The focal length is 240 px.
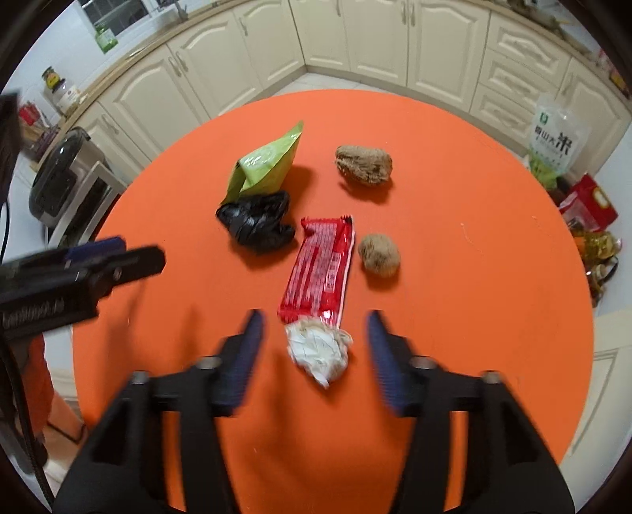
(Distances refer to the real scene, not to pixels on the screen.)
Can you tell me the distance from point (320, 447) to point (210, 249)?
16.0 cm

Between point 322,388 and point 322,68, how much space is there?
1893 millimetres

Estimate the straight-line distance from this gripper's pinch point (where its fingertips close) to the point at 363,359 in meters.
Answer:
0.04

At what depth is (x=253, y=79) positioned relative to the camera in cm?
122.0

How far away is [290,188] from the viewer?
0.607 ft

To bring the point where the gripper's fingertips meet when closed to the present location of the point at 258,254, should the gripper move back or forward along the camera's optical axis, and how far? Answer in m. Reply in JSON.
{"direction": "forward", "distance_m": 0.038}

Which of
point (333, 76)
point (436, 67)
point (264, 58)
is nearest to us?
point (436, 67)

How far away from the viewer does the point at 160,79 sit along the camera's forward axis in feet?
2.62

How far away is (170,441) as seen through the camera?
122 mm

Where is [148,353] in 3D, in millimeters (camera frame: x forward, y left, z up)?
(155, 135, -80)

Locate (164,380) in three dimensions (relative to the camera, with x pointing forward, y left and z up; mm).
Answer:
(74, 59, -50)

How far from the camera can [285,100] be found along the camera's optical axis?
245mm

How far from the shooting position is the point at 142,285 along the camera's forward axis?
0.593 feet

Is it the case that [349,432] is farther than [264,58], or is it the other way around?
[264,58]

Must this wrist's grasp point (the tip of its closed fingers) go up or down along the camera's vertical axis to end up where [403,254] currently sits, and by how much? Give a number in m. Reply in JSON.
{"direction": "up", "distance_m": 0.037}

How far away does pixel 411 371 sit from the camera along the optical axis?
7.3 cm

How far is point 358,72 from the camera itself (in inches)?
49.07

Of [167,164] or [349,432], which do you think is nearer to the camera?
[349,432]

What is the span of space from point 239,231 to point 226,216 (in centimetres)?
1.8

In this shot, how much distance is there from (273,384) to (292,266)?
77 mm

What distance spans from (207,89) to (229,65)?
200mm

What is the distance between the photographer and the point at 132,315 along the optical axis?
0.17 metres

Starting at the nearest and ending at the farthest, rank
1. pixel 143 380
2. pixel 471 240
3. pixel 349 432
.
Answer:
1. pixel 143 380
2. pixel 349 432
3. pixel 471 240

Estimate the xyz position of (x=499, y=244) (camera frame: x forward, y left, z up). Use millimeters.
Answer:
(137, -132, 8)

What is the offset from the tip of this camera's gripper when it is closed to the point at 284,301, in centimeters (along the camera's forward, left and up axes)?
(1.8, 1.9, 0.9)

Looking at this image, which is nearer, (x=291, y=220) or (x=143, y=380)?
(x=143, y=380)

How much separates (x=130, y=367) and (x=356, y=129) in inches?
11.59
